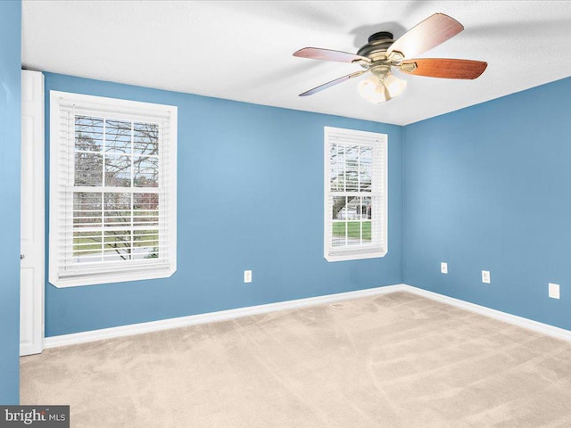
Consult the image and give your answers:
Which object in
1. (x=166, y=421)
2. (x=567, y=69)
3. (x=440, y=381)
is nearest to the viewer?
(x=166, y=421)

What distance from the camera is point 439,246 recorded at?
4.17 metres

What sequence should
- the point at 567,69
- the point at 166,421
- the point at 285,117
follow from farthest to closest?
1. the point at 285,117
2. the point at 567,69
3. the point at 166,421

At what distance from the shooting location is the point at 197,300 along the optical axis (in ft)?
11.1

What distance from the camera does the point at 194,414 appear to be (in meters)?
1.92

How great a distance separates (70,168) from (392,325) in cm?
332

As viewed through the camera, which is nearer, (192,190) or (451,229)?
(192,190)

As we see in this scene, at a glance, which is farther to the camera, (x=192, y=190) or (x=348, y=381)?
(x=192, y=190)

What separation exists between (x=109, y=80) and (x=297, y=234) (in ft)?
7.97

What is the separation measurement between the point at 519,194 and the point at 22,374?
4.51 meters

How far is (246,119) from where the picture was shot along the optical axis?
3.61 m

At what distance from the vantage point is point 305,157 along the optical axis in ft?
13.0

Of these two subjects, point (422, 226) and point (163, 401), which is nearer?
point (163, 401)

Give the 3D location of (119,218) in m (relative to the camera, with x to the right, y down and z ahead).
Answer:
(-1.55, 0.05, 3.11)

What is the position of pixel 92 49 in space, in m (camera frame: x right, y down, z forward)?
(-1.39, -1.19, 2.39)

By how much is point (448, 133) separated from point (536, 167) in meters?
1.10

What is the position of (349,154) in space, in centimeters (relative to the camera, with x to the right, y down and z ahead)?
(83, -78, 434)

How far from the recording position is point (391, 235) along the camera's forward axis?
4.59 metres

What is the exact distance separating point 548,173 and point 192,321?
3700 millimetres

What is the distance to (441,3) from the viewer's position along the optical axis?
1.87 m

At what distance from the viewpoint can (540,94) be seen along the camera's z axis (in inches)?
124

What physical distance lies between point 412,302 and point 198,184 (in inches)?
113

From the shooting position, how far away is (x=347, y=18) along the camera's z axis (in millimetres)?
2004
